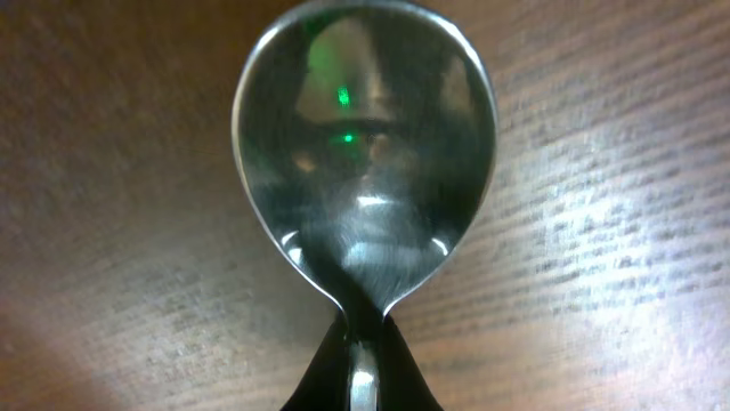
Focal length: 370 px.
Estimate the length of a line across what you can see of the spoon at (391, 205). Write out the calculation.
Real span: about 4.6 cm
Opposite edges: (253, 205), (479, 205)
Apparent span = 479 - 253 = 226 px
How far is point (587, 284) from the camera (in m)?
0.085
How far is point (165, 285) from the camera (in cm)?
8.8
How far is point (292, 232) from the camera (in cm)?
7.8
